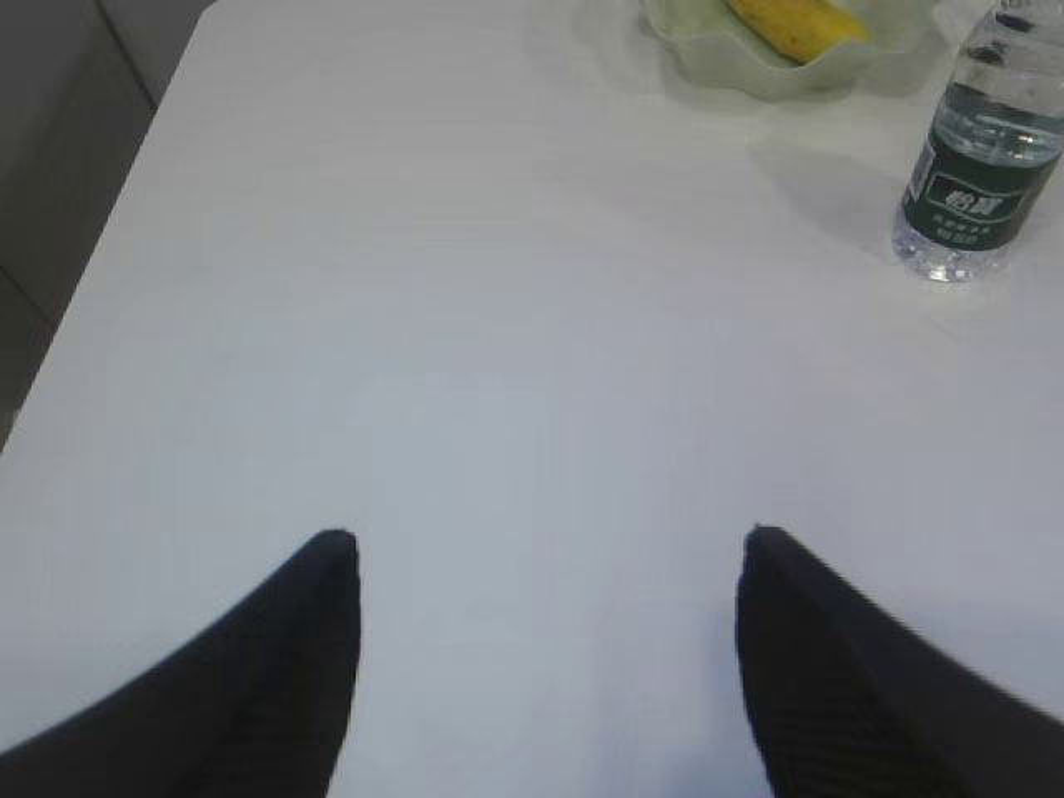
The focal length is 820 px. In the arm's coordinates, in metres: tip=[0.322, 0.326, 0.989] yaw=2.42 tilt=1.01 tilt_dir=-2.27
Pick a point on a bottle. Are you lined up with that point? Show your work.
Bottle: pixel (976, 158)
Going straight down, the gripper lands: below the image
Error right in the image ≈ 0.194 m
Error up in the image ≈ 0.257 m
Image right, in the arm's axes = (cos(yaw), sin(yaw)) = (cos(2.42), sin(2.42)) = (-0.751, 0.661)
Image up, in the arm's axes = (-sin(yaw), cos(yaw)) = (-0.661, -0.751)
Move = error right × image right + error up × image up = 0.194 × (-0.751, 0.661) + 0.257 × (-0.661, -0.751) = (-0.316, -0.065) m
Goal = tip + move = (0.322, 0.326) + (-0.316, -0.065) = (0.006, 0.261) m
Length of the move = √((-0.316)² + (-0.065)²) = 0.323 m
Lined up (within 0.02 m)? 0.323 ≥ 0.02, so no
